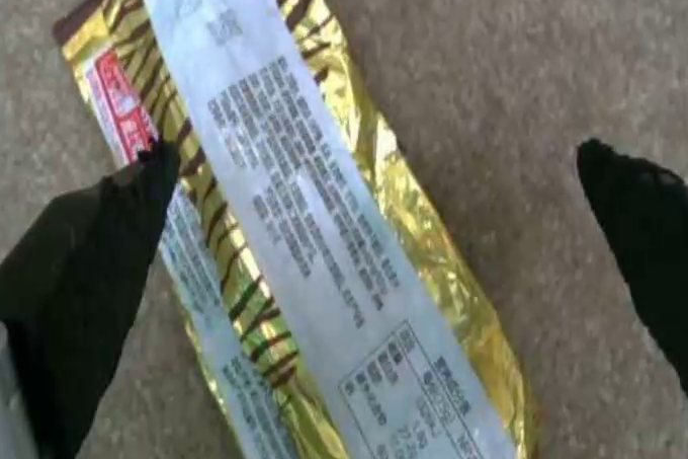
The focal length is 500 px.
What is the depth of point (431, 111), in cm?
15.8
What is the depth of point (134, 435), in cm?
13.6
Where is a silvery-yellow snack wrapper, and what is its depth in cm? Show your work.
Position in the image: (355, 355)
Endpoints: (174, 280), (407, 165)
Apparent size = sqrt((407 - 174)^2 + (280 - 165)^2) = 260 px
Real size: about 6.8 cm
Distance from the camera = focal length * real size / apparent size = 500 * 6.8 / 260 = 13.1 cm
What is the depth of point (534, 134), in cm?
15.9
